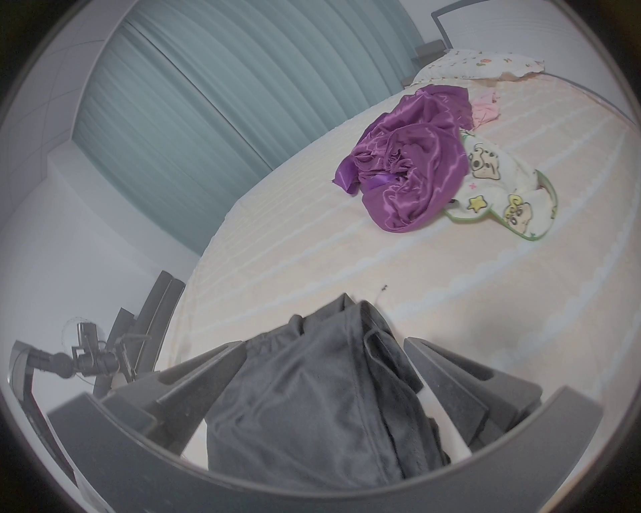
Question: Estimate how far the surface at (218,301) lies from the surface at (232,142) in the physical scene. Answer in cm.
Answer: 143.5

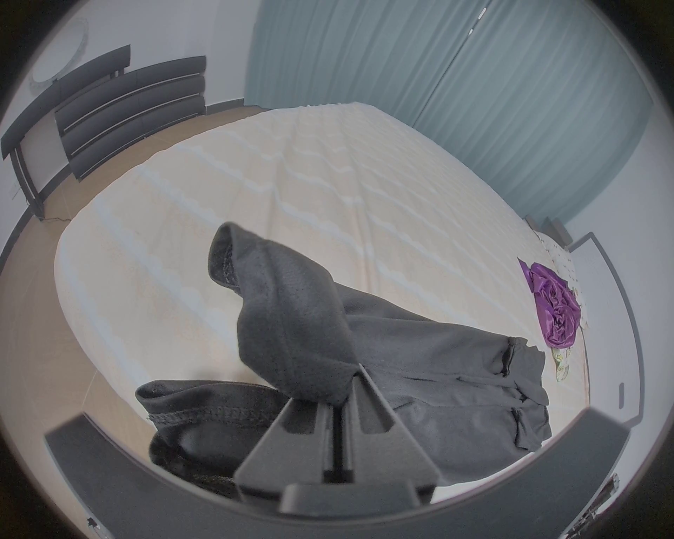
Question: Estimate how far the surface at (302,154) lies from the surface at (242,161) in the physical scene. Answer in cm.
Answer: 10.9

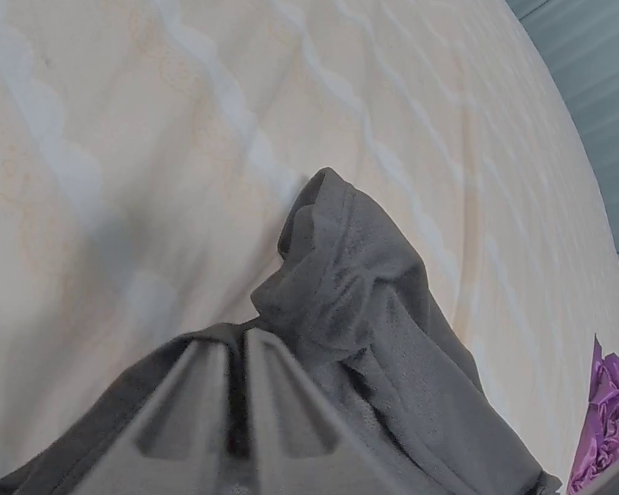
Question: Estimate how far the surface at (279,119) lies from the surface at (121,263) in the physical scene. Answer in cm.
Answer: 9.3

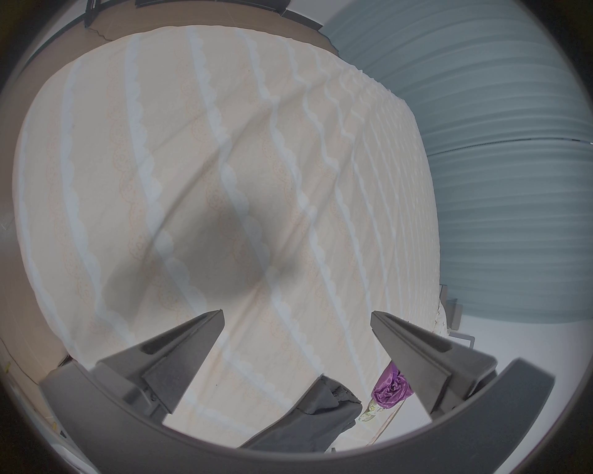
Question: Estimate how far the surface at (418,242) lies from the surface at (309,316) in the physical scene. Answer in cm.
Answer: 54.8

